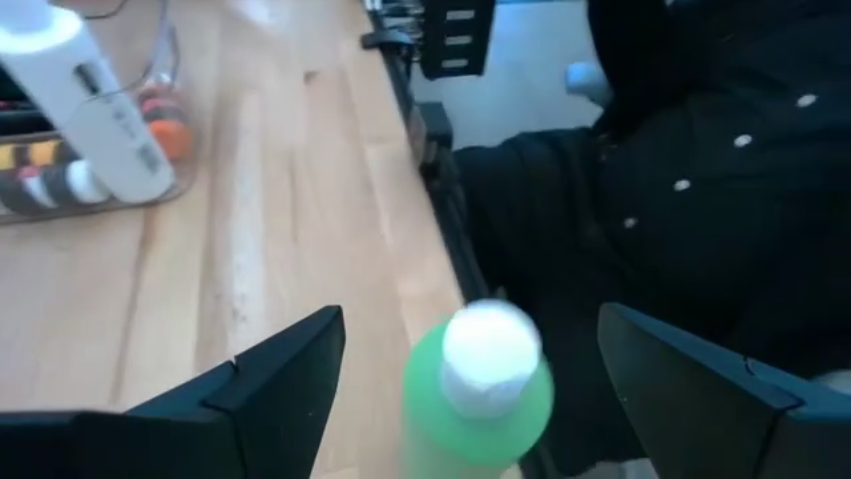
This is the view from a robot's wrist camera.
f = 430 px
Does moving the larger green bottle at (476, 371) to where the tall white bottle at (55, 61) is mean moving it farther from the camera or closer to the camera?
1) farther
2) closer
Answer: 1
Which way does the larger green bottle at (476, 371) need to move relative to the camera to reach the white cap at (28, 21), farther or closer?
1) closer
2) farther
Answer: 2
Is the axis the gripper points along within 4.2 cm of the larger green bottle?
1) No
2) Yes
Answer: 2
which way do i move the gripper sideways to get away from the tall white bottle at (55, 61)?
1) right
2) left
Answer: 1
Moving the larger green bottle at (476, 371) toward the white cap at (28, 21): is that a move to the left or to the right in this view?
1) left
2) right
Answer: 1
